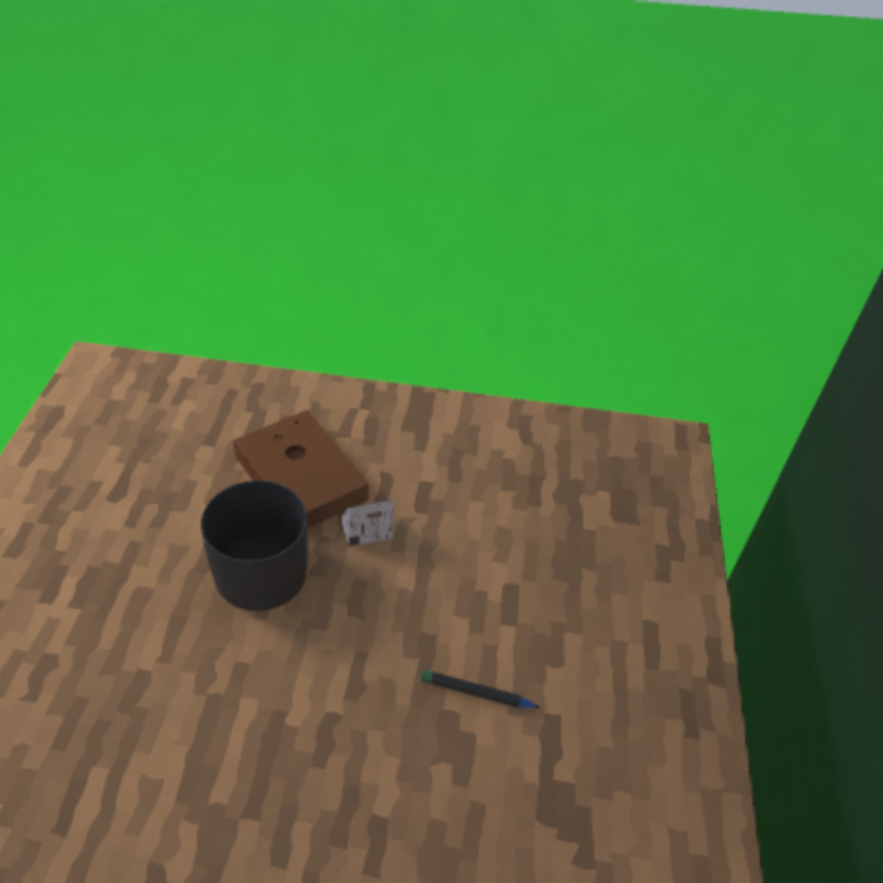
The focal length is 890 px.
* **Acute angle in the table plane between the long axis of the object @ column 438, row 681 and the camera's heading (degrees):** 80
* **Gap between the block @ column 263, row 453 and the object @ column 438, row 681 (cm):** 21.9
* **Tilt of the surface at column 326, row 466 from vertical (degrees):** 90
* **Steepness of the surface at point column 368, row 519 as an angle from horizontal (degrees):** 90
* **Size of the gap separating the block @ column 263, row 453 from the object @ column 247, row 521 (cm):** 0.8
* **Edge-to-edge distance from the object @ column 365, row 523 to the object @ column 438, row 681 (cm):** 17.0
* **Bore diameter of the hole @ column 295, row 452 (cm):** 2.5
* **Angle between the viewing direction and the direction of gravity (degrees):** 45
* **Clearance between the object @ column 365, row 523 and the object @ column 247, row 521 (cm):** 4.8
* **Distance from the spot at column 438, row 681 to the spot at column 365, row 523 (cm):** 19.1
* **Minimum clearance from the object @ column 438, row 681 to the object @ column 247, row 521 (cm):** 15.8
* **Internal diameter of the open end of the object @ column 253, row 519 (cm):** 10.3
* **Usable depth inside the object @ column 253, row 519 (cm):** 8.5
